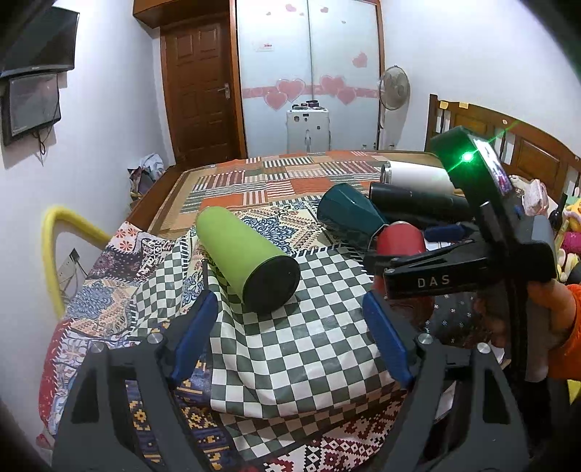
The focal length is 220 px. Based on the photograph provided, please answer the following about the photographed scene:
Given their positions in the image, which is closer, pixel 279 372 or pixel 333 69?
pixel 279 372

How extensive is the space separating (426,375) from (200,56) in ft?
9.77

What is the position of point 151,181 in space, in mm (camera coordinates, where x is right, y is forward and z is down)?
(-1153, 1556, -432)

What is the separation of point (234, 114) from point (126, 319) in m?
2.12

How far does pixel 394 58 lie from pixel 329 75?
729mm

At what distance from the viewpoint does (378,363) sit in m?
0.16

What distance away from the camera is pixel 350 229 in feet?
0.89

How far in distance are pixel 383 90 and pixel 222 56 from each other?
1.85 metres

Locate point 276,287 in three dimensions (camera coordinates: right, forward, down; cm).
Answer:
(-1.4, 20.7, 5.1)

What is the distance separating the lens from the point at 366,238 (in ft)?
0.85

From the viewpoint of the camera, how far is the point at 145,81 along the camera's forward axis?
1.60 m

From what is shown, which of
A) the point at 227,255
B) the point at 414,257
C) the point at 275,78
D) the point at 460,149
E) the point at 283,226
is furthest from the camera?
the point at 275,78

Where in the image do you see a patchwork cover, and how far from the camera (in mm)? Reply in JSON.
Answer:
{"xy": [283, 178], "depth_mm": 1041}

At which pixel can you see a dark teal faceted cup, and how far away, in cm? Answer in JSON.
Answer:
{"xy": [349, 214], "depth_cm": 27.2}

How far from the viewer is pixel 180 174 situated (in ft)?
3.87

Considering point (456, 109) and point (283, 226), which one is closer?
point (283, 226)

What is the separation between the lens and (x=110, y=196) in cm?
118.0

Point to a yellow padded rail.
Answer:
(48, 240)

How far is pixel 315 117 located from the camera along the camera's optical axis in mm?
1670

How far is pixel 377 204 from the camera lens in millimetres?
310

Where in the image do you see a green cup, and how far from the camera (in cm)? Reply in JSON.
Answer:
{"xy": [247, 254], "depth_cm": 20.2}

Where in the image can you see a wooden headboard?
(527, 145)
